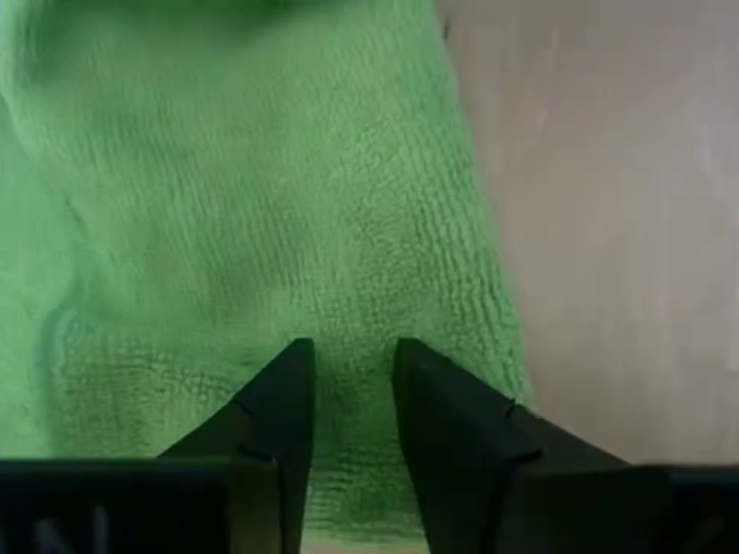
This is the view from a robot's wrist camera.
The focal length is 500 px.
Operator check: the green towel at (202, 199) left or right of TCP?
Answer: Left.
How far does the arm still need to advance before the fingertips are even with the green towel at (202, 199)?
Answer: 0.032 m forward.
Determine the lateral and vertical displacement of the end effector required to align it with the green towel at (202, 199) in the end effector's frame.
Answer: 0.038 m left / 0.031 m up.
